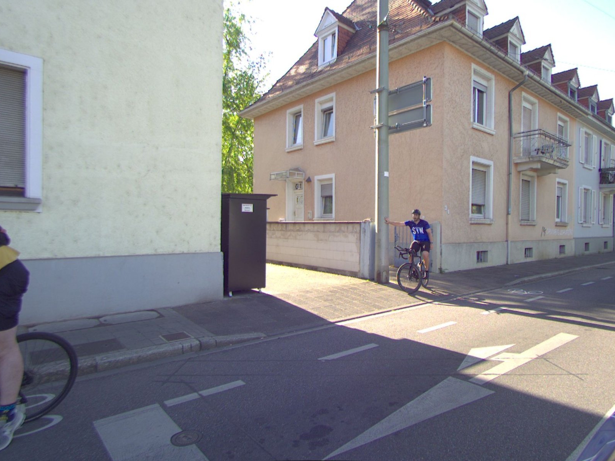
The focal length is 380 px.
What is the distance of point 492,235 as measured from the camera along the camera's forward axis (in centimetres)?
1415

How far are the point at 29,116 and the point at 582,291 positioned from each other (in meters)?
11.7

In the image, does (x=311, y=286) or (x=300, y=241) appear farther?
(x=300, y=241)

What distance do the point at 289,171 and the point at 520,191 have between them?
10163mm

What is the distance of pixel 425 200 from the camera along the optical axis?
12537mm

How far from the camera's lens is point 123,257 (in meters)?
6.17

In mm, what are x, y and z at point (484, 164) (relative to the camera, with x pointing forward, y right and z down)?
(13950, 6539, -2329)

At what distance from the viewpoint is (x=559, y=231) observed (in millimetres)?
18391

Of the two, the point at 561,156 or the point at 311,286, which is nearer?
the point at 311,286

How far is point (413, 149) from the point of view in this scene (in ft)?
42.2

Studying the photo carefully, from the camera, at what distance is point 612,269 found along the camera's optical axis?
14.0 meters

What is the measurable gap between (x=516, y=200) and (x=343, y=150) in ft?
24.1

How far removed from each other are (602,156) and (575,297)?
19687 mm

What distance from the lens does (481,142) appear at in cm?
1335

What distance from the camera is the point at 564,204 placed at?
63.8ft

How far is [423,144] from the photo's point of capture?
1255cm

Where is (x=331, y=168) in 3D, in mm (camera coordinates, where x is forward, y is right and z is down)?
(16100, 1013, -2509)

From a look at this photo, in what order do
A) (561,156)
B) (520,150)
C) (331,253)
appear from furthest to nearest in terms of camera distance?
(561,156) → (520,150) → (331,253)

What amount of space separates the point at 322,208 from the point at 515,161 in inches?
319

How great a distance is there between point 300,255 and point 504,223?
8339 mm

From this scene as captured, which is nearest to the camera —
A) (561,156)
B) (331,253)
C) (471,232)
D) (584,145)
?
(331,253)

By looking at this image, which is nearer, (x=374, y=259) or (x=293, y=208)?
(x=374, y=259)

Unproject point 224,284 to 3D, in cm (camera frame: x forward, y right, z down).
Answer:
(733, -158, 100)
